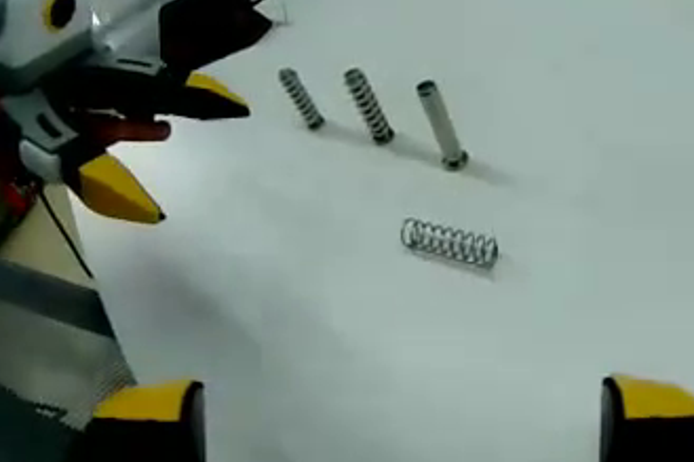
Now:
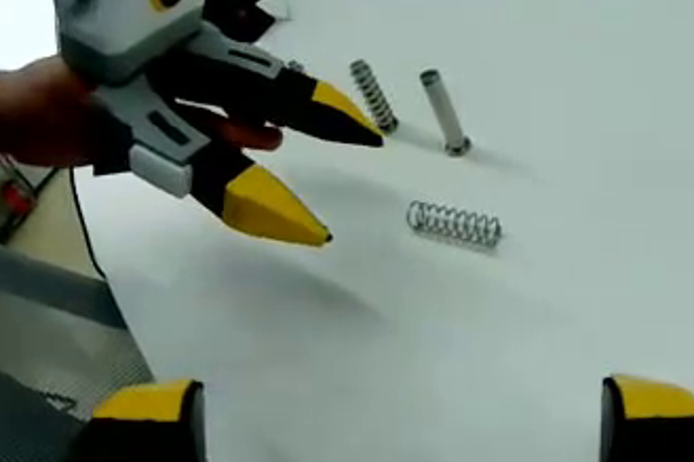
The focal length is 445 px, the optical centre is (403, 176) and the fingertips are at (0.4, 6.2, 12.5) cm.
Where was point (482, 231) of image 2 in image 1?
[478, 251]
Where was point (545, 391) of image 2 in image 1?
[541, 401]
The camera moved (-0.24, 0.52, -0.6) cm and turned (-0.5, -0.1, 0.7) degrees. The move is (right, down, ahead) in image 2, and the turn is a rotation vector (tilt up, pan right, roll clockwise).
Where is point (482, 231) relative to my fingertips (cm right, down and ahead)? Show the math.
In image 1: (478, 251)
Lens distortion: too large to triangulate
Depth ≈ 21.7 cm
Right of the camera = (x − centre x) × depth ÷ focal length = (482 − 403) × 21.7 ÷ 445 = 3.9 cm
Down from the camera = (y − centre y) × depth ÷ focal length = (231 − 176) × 21.7 ÷ 445 = 2.7 cm
Offset = (right, down, depth) − fingertips = (3.9, 2.7, 21.7) − (0.4, 6.2, 12.5) = (3.5, -3.5, 9.2) cm
If I closed now, would that point be between the fingertips? no
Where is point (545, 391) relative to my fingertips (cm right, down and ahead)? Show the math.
In image 1: (541, 401)
Lens distortion: too large to triangulate
Depth ≈ 15.7 cm
Right of the camera ≈ 5.7 cm
Down from the camera ≈ 8.6 cm
Offset = (right, down, depth) − fingertips = (5.7, 8.6, 15.7) − (0.4, 6.2, 12.5) = (5.3, 2.4, 3.2) cm
If I closed now, would that point be between the fingertips? no
